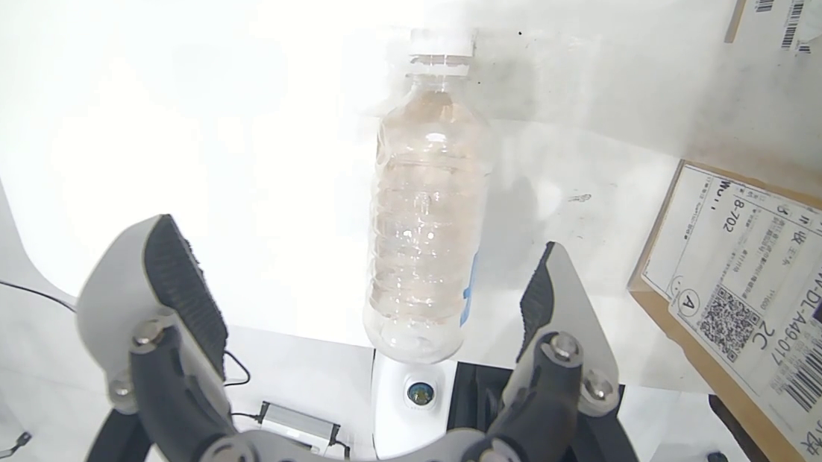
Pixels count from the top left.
true length of the bottle near [433, 149]	173 mm
gripper opening for the bottle near [433, 149]	58 mm
depth reading for the bottle near [433, 149]	171 mm
